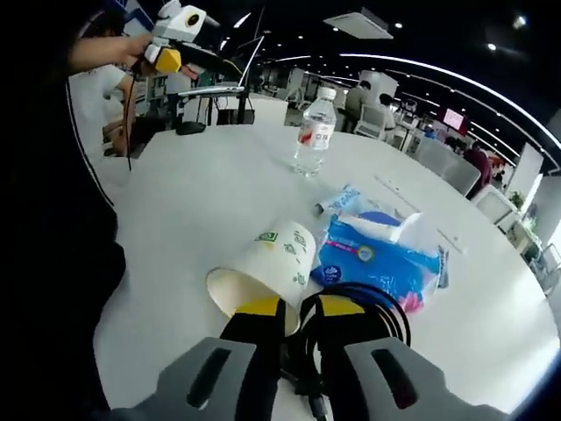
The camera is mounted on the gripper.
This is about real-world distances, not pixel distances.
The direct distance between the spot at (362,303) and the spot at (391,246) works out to 6.4cm.
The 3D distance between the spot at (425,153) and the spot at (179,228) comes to 127.8cm.
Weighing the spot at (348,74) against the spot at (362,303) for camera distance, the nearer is the spot at (362,303).
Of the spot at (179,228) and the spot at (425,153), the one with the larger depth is the spot at (425,153).
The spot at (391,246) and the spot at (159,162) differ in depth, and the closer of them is the spot at (391,246).
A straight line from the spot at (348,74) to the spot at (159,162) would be 565.7cm long.
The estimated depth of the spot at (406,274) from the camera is 15.9cm.
